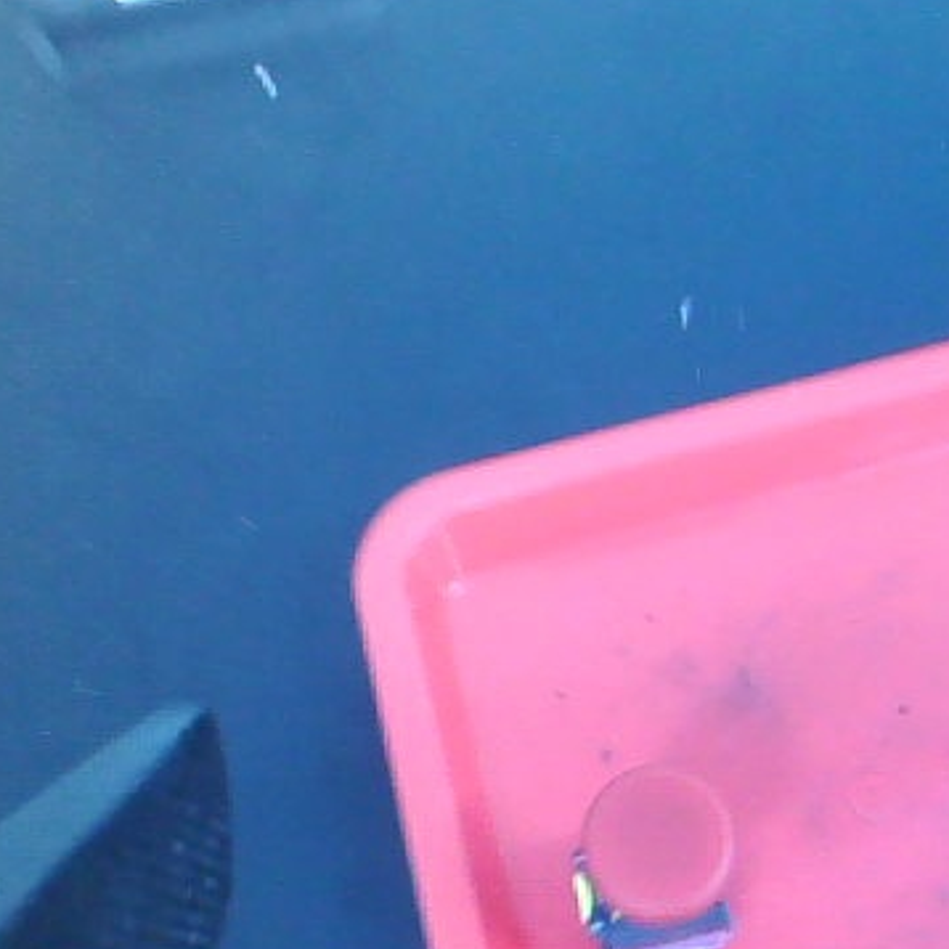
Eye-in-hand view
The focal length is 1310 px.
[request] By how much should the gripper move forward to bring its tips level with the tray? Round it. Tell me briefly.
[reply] Roughly 29 centimetres.
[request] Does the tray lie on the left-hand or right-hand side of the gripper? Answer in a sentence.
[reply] I'd say right.
